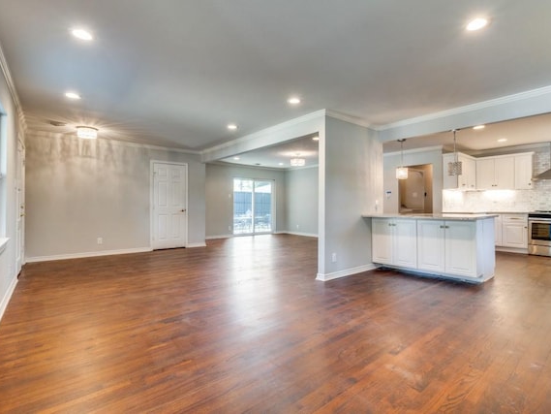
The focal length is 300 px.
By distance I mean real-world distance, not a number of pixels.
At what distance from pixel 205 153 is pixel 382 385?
6875 mm

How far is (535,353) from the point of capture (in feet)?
7.09

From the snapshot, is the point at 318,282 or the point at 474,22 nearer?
the point at 474,22

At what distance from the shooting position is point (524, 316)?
2883 mm

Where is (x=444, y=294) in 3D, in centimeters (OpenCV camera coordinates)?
(211, 108, 363)

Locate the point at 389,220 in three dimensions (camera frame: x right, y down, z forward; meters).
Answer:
(1.88, 0.22, 4.83)

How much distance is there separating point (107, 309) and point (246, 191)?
24.9 ft

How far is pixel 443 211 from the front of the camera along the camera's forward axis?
6948 millimetres

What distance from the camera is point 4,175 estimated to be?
3.35m

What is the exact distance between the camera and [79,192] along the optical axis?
6253mm

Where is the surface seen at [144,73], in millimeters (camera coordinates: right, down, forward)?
(-1383, -1419, 3184)

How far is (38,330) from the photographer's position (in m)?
2.69

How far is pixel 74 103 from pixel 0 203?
1.67 m

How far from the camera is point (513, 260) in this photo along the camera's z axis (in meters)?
5.72

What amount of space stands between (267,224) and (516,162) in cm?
751

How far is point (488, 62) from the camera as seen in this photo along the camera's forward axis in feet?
9.22

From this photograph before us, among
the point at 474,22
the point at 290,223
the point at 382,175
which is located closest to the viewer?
the point at 474,22

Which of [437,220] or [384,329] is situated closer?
[384,329]

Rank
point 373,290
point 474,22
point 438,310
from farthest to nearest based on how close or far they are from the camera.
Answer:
point 373,290, point 438,310, point 474,22

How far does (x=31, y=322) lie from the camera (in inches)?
113

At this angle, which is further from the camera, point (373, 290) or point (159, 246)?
point (159, 246)

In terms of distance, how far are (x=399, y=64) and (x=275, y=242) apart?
20.6 feet

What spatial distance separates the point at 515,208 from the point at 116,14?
28.1 ft
